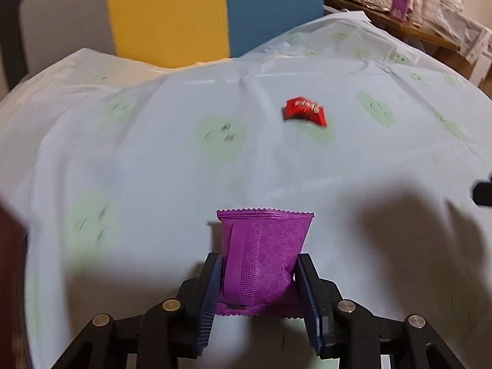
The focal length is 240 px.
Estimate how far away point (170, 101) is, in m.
0.225
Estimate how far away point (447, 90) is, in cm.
31.6
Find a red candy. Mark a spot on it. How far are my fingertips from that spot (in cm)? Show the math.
Where the fingertips would meet: pixel (256, 257), depth ~ 13.1 cm
Red candy: pixel (299, 107), depth ~ 21.7 cm
Ahead = object depth - fingertip depth = 21.7 - 13.1 = 8.6 cm
Right of the fingertips ~ 4.1 cm
Down from the fingertips ~ -11.9 cm
Distance = sqrt(ahead**2 + right**2 + down**2) = sqrt(8.6**2 + 4.1**2 + (-11.9)**2) = 15.2 cm
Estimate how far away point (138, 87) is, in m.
0.252
